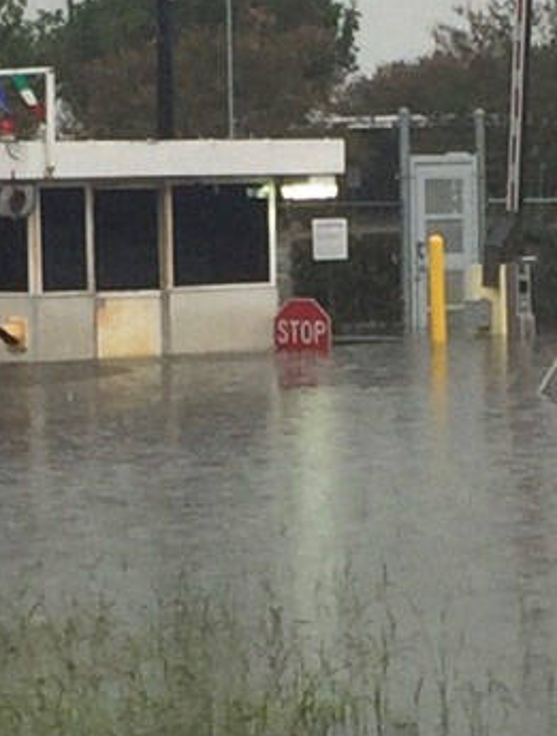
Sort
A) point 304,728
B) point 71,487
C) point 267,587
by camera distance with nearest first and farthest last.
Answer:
point 304,728
point 267,587
point 71,487

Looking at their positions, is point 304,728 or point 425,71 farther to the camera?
point 425,71

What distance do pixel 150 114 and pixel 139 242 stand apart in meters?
32.9

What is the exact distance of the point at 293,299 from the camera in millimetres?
46041

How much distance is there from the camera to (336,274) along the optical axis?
1963 inches

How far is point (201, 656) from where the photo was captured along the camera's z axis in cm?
1200

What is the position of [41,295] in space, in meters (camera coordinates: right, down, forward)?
(-2.77, -0.85, 39.69)

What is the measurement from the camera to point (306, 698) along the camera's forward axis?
35.3 feet

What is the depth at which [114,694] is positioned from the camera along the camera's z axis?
11288 mm

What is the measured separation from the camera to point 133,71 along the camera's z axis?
75297mm

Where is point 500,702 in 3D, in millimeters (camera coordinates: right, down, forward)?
(737, 1112, 11224)

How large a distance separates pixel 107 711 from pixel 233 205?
102 feet

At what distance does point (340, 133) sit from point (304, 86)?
12487mm

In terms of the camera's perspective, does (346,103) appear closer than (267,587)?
No

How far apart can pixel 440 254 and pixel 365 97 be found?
114ft

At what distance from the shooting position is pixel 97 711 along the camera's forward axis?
10600mm

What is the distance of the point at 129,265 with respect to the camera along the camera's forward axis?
40.7 metres

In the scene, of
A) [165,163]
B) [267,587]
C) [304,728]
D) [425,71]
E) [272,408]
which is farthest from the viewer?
[425,71]

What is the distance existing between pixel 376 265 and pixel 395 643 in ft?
122

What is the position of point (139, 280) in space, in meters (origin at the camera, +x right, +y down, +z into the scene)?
(-1.66, -1.05, 40.76)

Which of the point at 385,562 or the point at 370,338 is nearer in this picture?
the point at 385,562

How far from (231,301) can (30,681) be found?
30214mm

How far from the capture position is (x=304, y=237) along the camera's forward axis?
52008 mm
